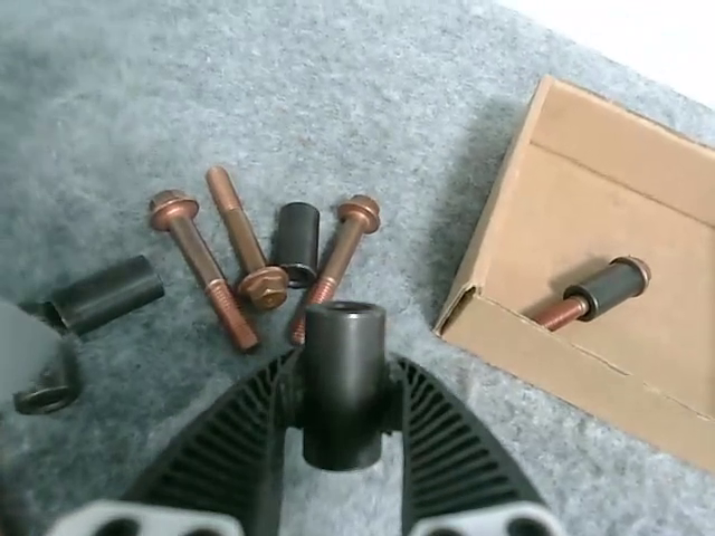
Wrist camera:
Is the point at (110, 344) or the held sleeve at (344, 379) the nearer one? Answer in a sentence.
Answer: Between the point at (110, 344) and the held sleeve at (344, 379), the one closer to the camera is the held sleeve at (344, 379).
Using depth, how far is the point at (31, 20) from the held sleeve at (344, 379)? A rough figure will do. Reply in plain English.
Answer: Straight-line distance, the point at (31, 20) to the held sleeve at (344, 379): 26 centimetres.
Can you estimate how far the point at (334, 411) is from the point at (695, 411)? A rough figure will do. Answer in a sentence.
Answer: The distance separating the point at (695, 411) and the point at (334, 411) is roughly 14 centimetres.
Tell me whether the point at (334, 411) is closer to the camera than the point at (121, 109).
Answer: yes
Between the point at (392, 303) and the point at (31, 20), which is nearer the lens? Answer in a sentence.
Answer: Of the point at (31, 20) and the point at (392, 303), nearest the camera position is the point at (392, 303).
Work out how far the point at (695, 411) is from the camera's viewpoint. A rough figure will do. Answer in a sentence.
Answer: Along the camera's viewing axis, the point at (695, 411) is 17 centimetres out.
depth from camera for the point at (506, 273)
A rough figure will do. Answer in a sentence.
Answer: From the viewpoint of this photo, the point at (506, 273) is 23 centimetres away.
